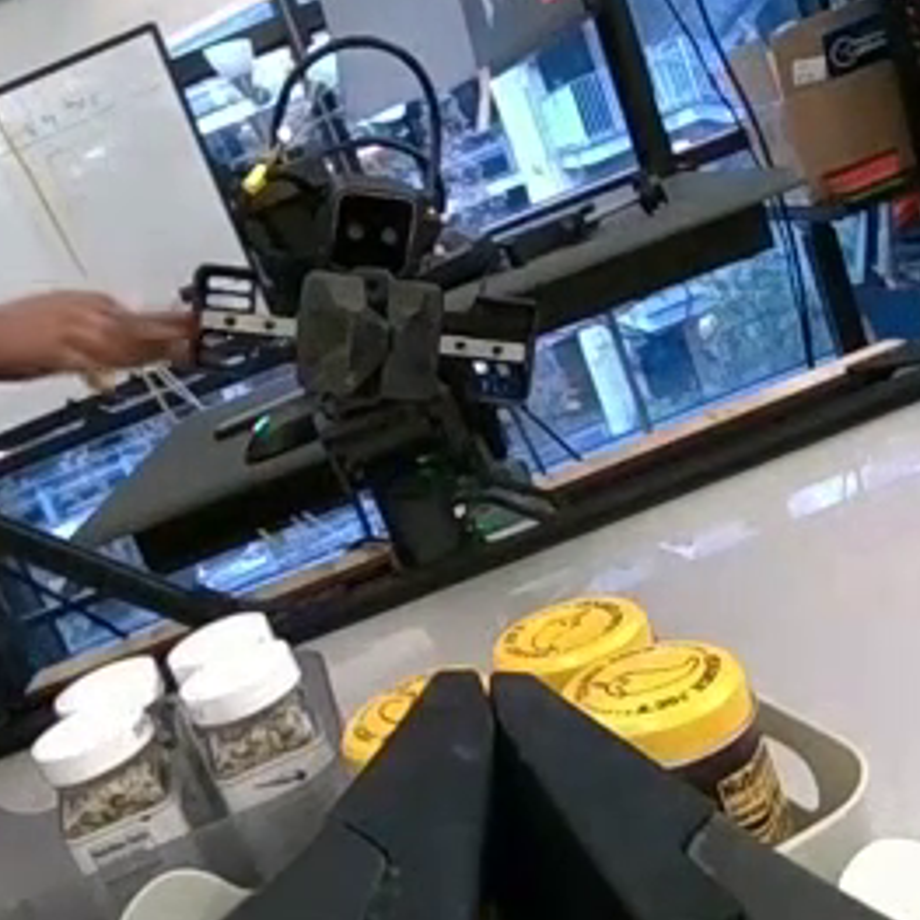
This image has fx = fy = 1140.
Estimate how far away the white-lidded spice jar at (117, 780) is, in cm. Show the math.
Actual size: about 4.4 cm
Endpoints: (62, 802), (173, 759)
Apparent size = sqrt((173 - 62)^2 + (802 - 759)^2) = 119 px
Depth = focal length * actual size / apparent size = 1140 * 4.4 / 119 = 42.2 cm
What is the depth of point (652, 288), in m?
1.072
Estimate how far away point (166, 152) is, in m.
3.206
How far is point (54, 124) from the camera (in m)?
3.216
